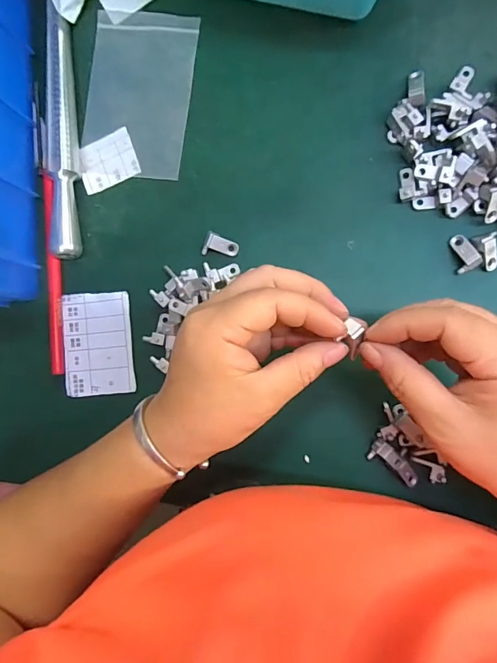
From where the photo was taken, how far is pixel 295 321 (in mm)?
214

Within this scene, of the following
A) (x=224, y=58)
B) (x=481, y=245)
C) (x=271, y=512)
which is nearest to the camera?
(x=271, y=512)

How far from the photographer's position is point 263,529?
19.6 centimetres

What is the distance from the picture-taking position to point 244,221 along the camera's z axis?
312 mm

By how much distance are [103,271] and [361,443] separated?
22.8 centimetres

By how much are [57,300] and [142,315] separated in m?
0.068

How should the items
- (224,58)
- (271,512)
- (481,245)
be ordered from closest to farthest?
1. (271,512)
2. (481,245)
3. (224,58)

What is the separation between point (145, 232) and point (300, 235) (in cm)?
11.7

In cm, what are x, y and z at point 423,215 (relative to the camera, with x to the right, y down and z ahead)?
(12.2, -8.1, 29.4)

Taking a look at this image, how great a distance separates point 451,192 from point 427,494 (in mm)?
203

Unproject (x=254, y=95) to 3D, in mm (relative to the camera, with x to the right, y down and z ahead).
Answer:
(5, -176, 316)

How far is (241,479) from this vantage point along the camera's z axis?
30.9 centimetres

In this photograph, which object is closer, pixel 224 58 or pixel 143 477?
pixel 143 477

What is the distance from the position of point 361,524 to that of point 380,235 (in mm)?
190

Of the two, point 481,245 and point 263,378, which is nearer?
point 263,378

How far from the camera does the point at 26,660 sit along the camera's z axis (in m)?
0.140

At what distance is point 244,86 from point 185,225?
112 mm

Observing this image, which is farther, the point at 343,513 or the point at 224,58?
the point at 224,58

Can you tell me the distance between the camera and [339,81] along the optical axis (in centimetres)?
30.6

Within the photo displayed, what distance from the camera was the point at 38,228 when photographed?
0.330m

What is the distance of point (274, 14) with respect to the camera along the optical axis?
1.025ft

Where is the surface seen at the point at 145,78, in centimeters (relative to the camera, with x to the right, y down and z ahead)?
(-7.8, -19.2, 32.2)

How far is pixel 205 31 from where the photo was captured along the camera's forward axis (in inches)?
12.44
